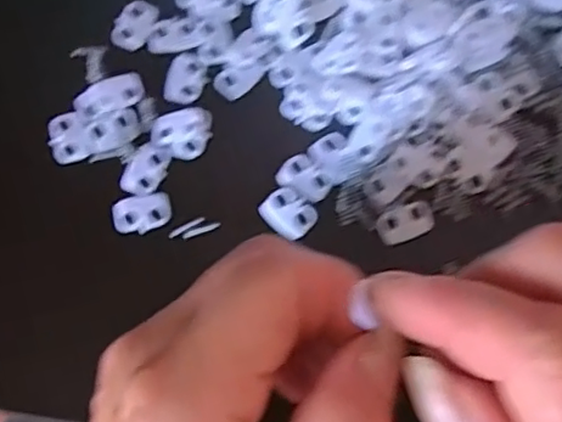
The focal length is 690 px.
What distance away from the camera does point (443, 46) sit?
27.1cm

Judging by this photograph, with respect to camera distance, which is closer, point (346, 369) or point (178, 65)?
point (346, 369)

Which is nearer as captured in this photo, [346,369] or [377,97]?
[346,369]

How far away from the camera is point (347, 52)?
26.7 cm

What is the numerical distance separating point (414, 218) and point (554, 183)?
5.5 centimetres

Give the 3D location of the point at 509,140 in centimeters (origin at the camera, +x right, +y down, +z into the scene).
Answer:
(8.6, -2.6, 27.3)

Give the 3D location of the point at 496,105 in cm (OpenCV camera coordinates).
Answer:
(8.0, -3.9, 27.0)

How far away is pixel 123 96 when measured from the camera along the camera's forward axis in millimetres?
257

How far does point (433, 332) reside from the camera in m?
0.161

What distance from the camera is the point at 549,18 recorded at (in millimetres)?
284

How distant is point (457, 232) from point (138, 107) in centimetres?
12.8

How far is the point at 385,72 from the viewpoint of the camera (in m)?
0.270

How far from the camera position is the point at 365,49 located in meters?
0.268

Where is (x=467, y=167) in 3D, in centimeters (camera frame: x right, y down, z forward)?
(6.9, -1.6, 26.6)

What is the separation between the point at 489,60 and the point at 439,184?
0.169ft

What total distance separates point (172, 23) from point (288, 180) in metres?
0.078

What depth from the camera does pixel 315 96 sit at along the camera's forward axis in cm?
26.4

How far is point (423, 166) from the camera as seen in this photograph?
265 mm

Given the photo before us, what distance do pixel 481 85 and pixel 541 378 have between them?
15.3 cm
